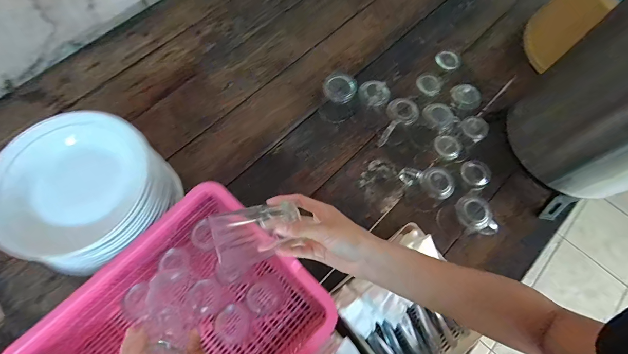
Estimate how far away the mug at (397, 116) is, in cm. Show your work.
Endpoints: (376, 143), (419, 112)
True span ≈ 11.3 cm
Span in the image = √((419 − 376)² + (143 − 112)²) = 53 px
Focal length ≈ 300 px
Distance from the camera = focal length × true span ÷ span in the image = 300 × 11.3 ÷ 53 = 64.0 cm
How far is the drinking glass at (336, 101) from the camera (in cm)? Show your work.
Endpoints: (338, 71), (338, 123)
True span ≈ 11.1 cm
Span in the image = 123 − 71 = 52 px
Distance from the camera = focal length × true span ÷ span in the image = 300 × 11.1 ÷ 52 = 64.0 cm
